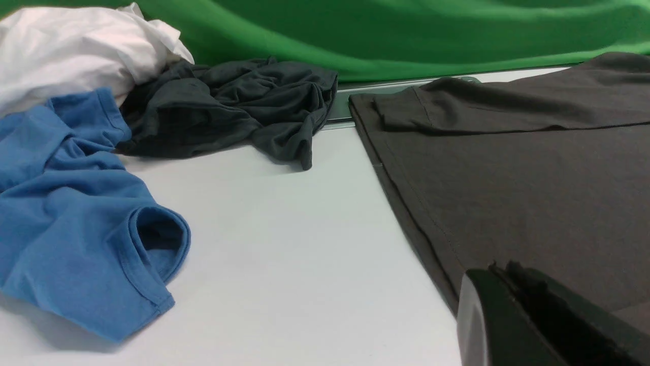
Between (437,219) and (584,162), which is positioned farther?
(584,162)

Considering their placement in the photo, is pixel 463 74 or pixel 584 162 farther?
pixel 463 74

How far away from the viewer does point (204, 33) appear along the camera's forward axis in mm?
580

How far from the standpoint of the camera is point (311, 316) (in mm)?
312

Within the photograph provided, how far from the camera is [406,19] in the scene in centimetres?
61.1

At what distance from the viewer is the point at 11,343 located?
0.984 feet

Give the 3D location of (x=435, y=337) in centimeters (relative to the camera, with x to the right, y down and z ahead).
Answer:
(7.0, 9.6, 29.7)

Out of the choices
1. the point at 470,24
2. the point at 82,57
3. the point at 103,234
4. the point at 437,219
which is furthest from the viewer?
the point at 470,24

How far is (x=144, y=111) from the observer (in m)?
0.50

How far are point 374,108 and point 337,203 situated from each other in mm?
205

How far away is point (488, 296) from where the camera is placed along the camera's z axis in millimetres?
100

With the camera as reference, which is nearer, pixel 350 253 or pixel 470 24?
pixel 350 253

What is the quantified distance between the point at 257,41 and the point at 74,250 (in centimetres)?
37.4

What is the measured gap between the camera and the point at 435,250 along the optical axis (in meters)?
0.36

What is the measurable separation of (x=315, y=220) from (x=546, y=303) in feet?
1.00

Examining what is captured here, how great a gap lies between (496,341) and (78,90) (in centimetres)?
47.9

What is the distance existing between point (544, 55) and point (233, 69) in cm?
44.8

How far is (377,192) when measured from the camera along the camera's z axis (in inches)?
16.97

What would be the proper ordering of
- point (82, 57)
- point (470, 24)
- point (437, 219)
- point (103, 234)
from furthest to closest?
point (470, 24) → point (82, 57) → point (437, 219) → point (103, 234)

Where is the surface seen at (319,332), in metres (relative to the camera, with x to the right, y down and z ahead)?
(-0.005, 0.094, 0.301)

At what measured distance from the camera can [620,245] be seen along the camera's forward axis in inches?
14.52

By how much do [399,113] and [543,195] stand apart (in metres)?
0.20

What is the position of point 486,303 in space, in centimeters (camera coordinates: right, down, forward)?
(3.4, 2.4, 9.8)
